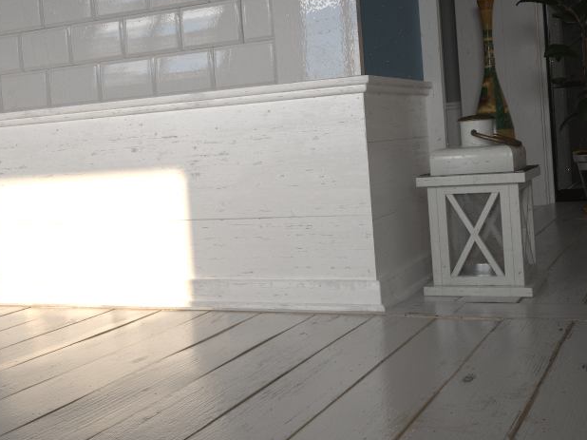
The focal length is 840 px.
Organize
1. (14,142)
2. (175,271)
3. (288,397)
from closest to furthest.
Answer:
1. (288,397)
2. (175,271)
3. (14,142)

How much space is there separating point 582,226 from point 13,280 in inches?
88.7

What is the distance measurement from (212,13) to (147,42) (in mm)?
222

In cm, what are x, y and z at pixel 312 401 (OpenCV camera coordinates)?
(3, 31, 147)

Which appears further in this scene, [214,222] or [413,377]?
[214,222]

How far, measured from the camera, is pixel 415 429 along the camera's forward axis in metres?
1.29

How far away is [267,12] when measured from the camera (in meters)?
2.16

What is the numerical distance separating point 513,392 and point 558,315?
59 cm

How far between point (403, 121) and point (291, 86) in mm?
400

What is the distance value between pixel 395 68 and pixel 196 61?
56 centimetres

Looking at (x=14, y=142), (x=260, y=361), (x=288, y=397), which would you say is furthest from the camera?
(x=14, y=142)

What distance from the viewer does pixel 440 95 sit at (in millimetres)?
2588

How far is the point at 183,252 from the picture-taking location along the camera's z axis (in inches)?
94.0

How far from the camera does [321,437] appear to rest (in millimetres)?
1288

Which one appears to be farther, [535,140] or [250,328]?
[535,140]

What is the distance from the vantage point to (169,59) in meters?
2.31

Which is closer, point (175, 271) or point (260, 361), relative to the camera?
point (260, 361)

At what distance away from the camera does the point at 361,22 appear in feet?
6.94

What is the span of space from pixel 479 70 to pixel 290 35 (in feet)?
8.73

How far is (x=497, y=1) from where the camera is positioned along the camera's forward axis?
449 centimetres

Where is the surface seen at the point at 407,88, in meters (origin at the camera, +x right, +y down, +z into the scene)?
(0.33, -0.38, 2.39)

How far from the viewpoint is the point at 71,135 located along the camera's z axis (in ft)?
8.24

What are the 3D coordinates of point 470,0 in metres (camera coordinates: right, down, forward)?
(0.97, -1.20, 4.55)
